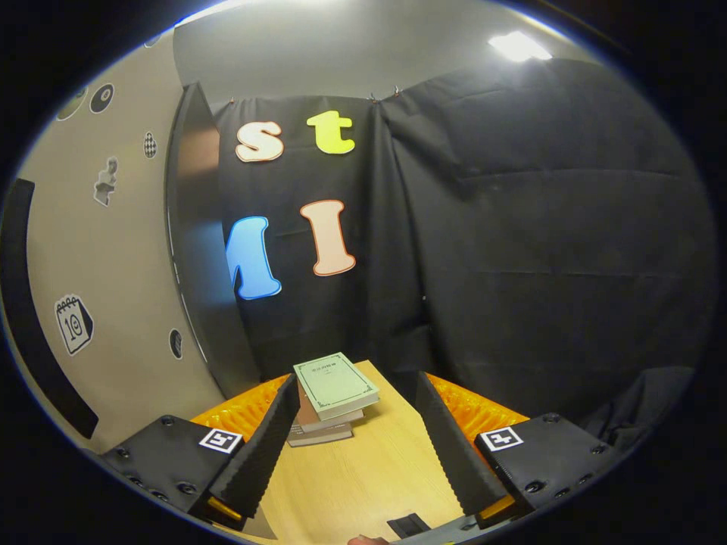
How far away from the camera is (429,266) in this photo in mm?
792

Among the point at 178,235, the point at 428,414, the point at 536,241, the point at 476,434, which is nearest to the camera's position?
the point at 476,434

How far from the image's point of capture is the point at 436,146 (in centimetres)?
70.0

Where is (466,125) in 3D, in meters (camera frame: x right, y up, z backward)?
(0.334, 0.540, -0.593)

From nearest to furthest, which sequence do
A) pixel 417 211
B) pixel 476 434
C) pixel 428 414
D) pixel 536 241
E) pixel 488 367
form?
pixel 476 434 → pixel 428 414 → pixel 536 241 → pixel 488 367 → pixel 417 211

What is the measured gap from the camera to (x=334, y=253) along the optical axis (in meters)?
0.837

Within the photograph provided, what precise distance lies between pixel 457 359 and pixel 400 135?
38.40 inches

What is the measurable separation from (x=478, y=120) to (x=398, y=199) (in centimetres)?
45.0

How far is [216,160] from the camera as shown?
0.498 m

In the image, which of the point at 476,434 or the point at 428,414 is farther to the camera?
the point at 428,414

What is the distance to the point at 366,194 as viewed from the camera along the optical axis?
0.883m

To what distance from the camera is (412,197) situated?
81.3 cm

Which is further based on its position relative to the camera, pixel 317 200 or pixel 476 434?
pixel 317 200

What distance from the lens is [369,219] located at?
0.880m

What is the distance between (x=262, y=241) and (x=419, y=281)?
56.8cm

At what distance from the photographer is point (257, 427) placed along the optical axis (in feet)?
0.249

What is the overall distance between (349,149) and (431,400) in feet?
3.241

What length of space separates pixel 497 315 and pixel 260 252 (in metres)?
0.770

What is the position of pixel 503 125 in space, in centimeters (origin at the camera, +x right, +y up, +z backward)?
(41.8, 49.5, -49.6)

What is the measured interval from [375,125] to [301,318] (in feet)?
3.140

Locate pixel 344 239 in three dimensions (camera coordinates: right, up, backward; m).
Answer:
(-0.068, 0.133, -0.851)

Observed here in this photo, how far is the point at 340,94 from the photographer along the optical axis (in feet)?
2.826
